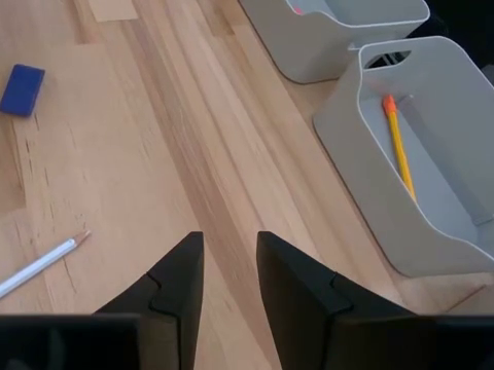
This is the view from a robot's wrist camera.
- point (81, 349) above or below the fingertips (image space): below
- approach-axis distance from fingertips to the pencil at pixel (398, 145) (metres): 0.236
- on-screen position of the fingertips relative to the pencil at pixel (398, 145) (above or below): below
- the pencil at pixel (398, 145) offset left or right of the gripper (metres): 0.189 to the right
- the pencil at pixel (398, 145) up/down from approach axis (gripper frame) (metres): 0.022 down
